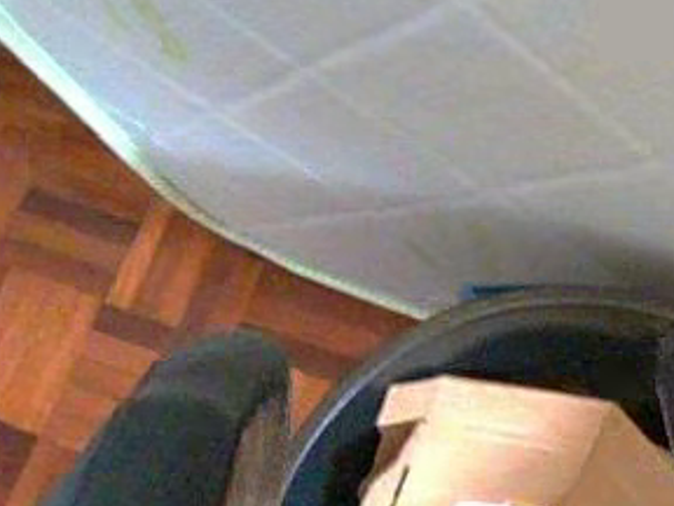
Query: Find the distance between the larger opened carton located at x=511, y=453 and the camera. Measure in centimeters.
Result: I'd estimate 48.0 centimeters.
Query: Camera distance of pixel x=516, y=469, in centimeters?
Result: Close to 48.3 centimeters.
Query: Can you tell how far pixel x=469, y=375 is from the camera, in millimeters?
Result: The depth is 470 millimeters.
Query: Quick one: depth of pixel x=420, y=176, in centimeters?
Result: The depth is 44.1 centimeters.
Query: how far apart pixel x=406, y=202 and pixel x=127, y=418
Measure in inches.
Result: Approximately 16.2 inches.
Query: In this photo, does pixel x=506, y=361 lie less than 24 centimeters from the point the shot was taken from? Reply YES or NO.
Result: NO
